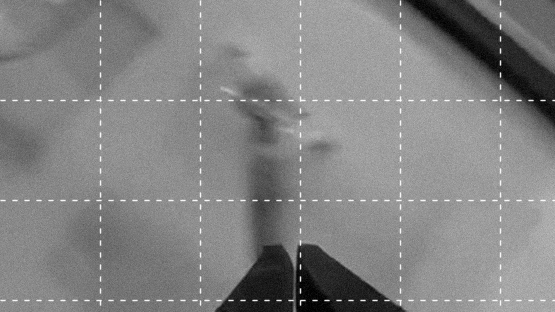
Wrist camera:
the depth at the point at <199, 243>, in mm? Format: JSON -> {"result_mm": 268}
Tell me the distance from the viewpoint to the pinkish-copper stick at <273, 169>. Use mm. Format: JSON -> {"result_mm": 286}
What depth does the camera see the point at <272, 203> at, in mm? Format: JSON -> {"result_mm": 281}
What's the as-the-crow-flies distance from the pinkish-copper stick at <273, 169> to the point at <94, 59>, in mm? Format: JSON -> {"result_mm": 120}
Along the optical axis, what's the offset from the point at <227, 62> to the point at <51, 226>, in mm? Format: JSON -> {"result_mm": -48}
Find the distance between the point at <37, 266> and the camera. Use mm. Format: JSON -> {"result_mm": 248}
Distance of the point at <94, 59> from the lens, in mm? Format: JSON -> {"result_mm": 287}
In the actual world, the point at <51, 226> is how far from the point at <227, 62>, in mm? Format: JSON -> {"result_mm": 136}
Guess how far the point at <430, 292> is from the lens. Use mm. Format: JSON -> {"result_mm": 283}
